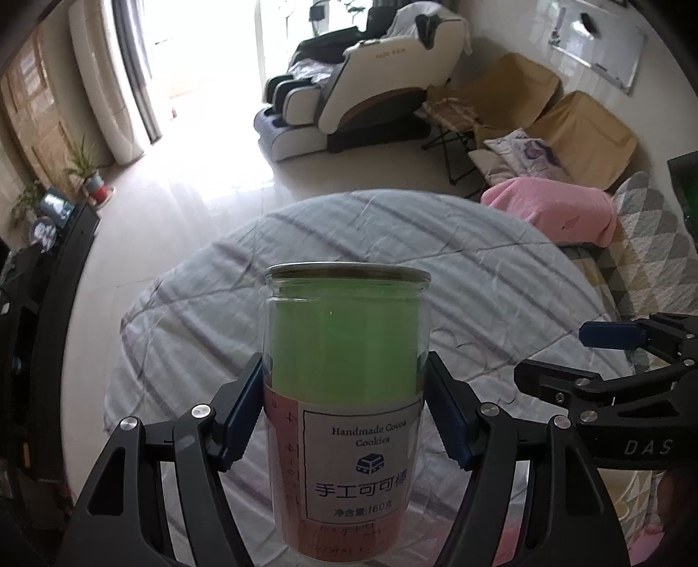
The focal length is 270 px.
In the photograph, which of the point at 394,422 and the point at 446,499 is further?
the point at 446,499

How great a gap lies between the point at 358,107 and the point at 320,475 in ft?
5.114

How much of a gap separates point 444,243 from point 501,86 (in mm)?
1734

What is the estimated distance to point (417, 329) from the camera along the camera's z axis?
8.8 cm

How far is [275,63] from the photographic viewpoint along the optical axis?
1.694m

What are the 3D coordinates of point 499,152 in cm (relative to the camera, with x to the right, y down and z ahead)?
(68.1, -58.6, 91.6)

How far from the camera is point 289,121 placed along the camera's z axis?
123.4 centimetres

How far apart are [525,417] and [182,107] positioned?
3.325m

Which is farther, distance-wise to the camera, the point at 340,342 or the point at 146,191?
the point at 146,191

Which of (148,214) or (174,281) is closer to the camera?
(174,281)

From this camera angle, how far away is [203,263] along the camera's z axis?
0.688 ft

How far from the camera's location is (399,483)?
0.077 meters

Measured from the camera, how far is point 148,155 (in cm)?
157.2

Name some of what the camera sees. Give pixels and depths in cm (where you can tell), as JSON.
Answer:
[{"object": "massage chair", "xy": [371, 87], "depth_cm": 112.7}, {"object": "clear cookie jar", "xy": [345, 393]}]

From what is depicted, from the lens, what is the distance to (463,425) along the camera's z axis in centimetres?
6.7

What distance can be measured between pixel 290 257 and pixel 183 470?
0.602 ft

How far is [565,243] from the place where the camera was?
66.1 centimetres

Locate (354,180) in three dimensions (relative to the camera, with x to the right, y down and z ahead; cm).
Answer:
(6.4, -57.4, 136.6)
